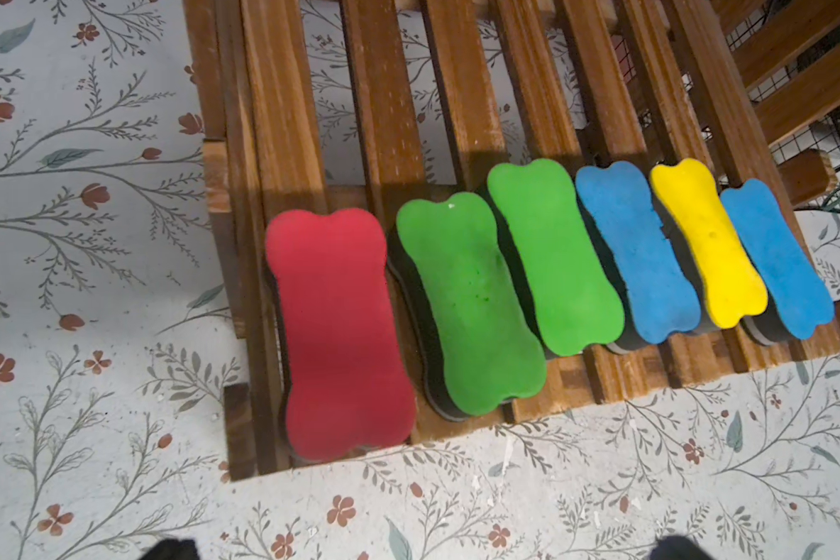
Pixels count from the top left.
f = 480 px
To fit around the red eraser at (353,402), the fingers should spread 3.3 centimetres.
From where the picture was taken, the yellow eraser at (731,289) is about 19.5 centimetres away.
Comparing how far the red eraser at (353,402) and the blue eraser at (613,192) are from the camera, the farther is the blue eraser.
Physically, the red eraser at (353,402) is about 6.5 centimetres in length.
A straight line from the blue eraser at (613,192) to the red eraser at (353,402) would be 13.0 centimetres long.
